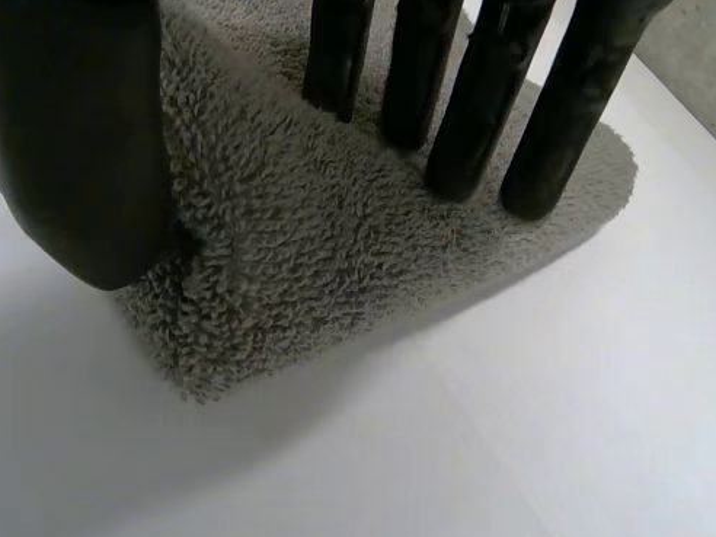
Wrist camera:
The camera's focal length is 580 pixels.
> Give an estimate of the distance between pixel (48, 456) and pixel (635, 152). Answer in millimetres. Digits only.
398
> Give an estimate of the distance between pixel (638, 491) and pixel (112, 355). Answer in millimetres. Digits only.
165
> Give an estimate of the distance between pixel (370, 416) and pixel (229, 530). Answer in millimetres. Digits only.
45
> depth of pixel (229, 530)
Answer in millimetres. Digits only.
111
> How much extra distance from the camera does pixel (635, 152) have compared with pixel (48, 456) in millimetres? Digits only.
293
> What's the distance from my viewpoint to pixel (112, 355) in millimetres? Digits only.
116
